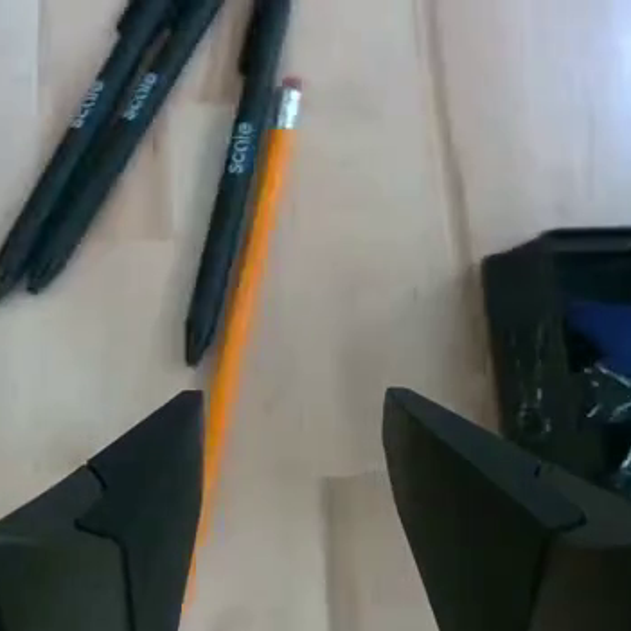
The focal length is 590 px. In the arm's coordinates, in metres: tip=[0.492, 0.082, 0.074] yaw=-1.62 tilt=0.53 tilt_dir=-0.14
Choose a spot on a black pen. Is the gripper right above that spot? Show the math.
Black pen: at (227, 218)
Where the gripper would land: (270, 423)
Offset right in the image ≈ -0.014 m
Offset up in the image ≈ 0.065 m
Image right, in the arm's axes = (cos(yaw), sin(yaw)) = (cos(-1.62), sin(-1.62)) = (-0.049, -0.999)
Image up, in the arm's axes = (-sin(yaw), cos(yaw)) = (0.999, -0.049)
Move = offset right * image right + offset up * image up = -0.014 * (-0.049, -0.999) + 0.065 * (0.999, -0.049) = (0.066, 0.011) m
Target = tip + move = (0.492, 0.082) + (0.066, 0.011) = (0.558, 0.093) m
Distance to move = sqrt(0.066^2 + 0.011^2) = 0.067 m
Lined up (within 0.02 m)? 0.067 >= 0.02, so no
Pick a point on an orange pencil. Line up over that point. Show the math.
Orange pencil: at (245, 306)
Where the gripper would land: (270, 423)
Offset right in the image ≈ -0.008 m
Offset up in the image ≈ 0.038 m
Image right, in the arm's axes = (cos(yaw), sin(yaw)) = (cos(-1.62), sin(-1.62)) = (-0.049, -0.999)
Image up, in the arm's axes = (-sin(yaw), cos(yaw)) = (0.999, -0.049)
Move = offset right * image right + offset up * image up = -0.008 * (-0.049, -0.999) + 0.038 * (0.999, -0.049) = (0.038, 0.006) m
Target = tip + move = (0.492, 0.082) + (0.038, 0.006) = (0.530, 0.088) m
Distance to move = sqrt(0.038^2 + 0.006^2) = 0.038 m
Lined up before moving (within 0.02 m)? 0.038 >= 0.02, so no
